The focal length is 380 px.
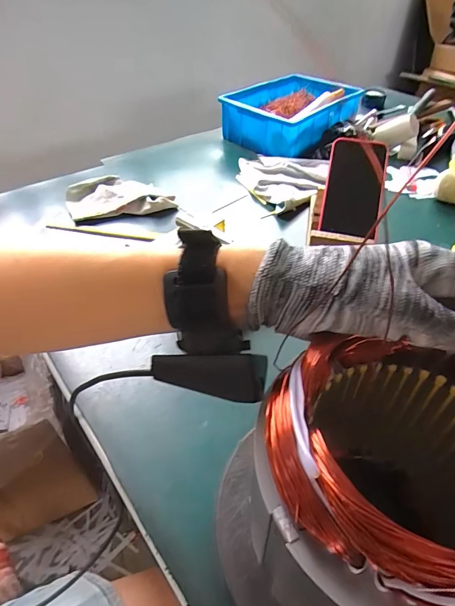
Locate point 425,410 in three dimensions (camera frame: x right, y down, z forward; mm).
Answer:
(125, 68, 236)

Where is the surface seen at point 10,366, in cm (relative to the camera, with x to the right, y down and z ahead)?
(-55.8, 16.2, 97.6)

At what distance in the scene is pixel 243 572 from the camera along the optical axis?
0.26m

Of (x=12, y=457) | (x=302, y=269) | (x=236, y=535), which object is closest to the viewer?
(x=302, y=269)

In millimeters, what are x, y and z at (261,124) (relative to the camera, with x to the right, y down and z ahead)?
(68, -356, 753)

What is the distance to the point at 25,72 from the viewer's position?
1.02 meters

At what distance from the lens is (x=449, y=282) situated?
201mm

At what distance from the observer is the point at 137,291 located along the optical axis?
21.8cm

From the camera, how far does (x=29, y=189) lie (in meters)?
0.67

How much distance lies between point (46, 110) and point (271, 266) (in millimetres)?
1266

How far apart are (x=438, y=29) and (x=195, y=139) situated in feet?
4.83

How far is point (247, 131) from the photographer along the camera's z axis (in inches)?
30.96

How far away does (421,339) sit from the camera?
19.3cm

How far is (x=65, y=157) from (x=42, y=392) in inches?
30.87

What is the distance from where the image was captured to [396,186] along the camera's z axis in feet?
2.40

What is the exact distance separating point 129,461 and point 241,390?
0.568 feet

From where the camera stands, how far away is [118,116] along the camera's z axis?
1.25 m

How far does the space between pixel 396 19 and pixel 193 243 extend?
198.0 centimetres

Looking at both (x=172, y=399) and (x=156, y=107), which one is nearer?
(x=172, y=399)

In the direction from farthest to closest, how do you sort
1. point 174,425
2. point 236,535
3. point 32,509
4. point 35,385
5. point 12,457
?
point 32,509 > point 35,385 > point 12,457 > point 174,425 > point 236,535

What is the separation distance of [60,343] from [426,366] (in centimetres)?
22.5

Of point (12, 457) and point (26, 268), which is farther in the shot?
point (12, 457)

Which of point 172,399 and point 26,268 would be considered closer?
point 26,268
